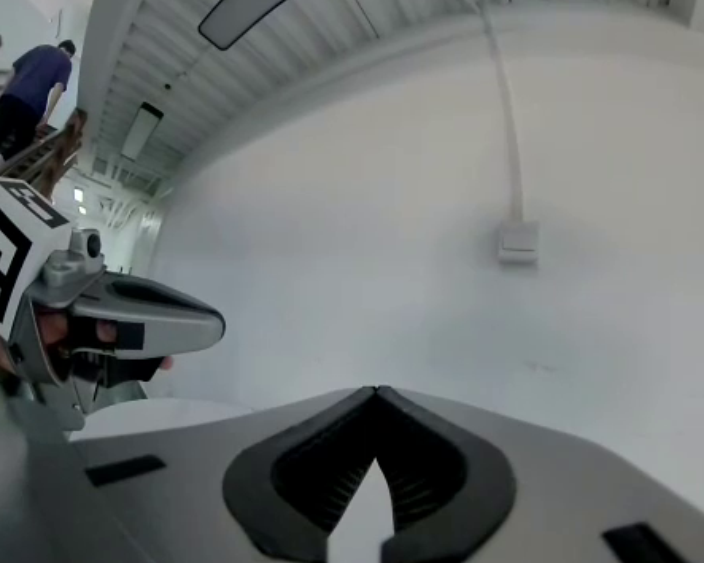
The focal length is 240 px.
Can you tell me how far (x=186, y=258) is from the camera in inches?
60.99

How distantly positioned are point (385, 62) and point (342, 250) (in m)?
0.944

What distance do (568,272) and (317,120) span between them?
1180 millimetres

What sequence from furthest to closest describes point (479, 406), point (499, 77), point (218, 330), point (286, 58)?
point (286, 58), point (499, 77), point (479, 406), point (218, 330)

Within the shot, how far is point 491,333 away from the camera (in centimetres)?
47.8

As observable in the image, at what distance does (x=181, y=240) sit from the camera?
1.695 metres

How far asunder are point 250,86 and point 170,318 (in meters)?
2.141

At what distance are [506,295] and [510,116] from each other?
0.530 metres

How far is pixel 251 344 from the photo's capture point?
0.934 metres

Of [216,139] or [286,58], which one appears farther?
[216,139]

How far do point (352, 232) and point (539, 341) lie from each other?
59.4 cm

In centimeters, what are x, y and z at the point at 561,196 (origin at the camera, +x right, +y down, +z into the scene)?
(49.6, -20.3, 42.9)

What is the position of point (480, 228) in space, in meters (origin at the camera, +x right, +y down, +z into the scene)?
(0.316, -0.132, 0.534)

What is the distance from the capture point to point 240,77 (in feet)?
4.585

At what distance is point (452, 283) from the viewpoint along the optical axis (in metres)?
0.550

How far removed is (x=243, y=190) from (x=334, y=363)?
108.8 cm

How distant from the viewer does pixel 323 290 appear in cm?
77.3

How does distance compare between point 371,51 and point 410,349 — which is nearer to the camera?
point 410,349

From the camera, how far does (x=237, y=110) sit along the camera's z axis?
1763 millimetres

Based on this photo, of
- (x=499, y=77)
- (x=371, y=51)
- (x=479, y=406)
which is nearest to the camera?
(x=479, y=406)

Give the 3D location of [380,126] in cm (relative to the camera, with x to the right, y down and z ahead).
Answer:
(9.6, -57.5, 79.1)

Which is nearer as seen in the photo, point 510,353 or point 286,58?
point 510,353

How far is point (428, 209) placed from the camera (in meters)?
0.623
